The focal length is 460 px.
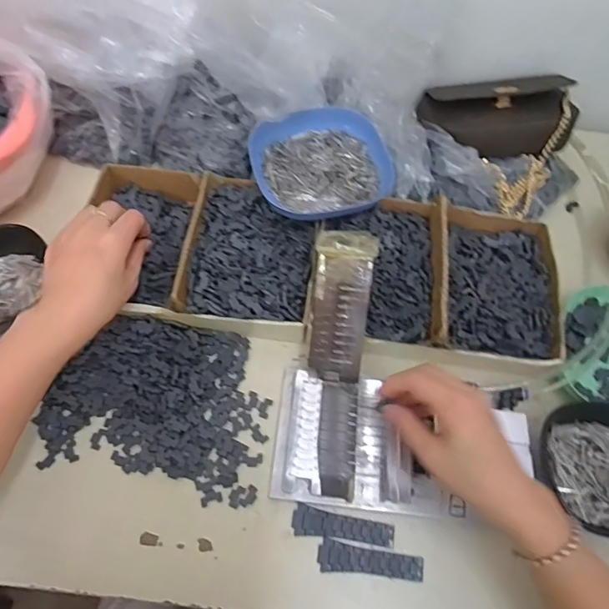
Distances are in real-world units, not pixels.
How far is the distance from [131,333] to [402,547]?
30.9 centimetres

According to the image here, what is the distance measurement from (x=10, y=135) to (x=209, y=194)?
0.187m

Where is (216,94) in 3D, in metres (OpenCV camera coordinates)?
(-0.100, -0.239, 0.527)

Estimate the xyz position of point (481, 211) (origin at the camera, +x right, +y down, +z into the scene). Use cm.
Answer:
(19.3, -10.1, 50.6)

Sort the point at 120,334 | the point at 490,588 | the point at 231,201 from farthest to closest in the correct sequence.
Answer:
1. the point at 231,201
2. the point at 120,334
3. the point at 490,588

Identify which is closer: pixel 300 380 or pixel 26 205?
pixel 300 380

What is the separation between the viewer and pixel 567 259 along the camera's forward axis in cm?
56.5

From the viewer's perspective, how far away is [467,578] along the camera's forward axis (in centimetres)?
37.1

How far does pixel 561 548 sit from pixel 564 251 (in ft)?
1.265

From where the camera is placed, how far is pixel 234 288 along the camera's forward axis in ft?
1.470

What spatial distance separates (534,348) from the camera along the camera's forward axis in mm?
444

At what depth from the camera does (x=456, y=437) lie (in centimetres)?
31.8

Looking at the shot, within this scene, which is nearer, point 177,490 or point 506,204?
point 177,490

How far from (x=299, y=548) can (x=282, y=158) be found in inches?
14.91

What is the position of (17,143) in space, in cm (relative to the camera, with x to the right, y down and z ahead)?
(-26.6, -15.0, 43.1)

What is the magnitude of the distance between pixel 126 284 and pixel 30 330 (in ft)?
0.256

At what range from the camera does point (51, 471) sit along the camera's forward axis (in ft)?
1.322

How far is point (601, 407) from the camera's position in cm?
42.1

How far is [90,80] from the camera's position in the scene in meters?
0.467

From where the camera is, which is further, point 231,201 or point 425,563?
point 231,201

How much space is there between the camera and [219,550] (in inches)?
15.09

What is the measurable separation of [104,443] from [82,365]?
0.076 m

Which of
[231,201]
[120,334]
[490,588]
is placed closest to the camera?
[490,588]
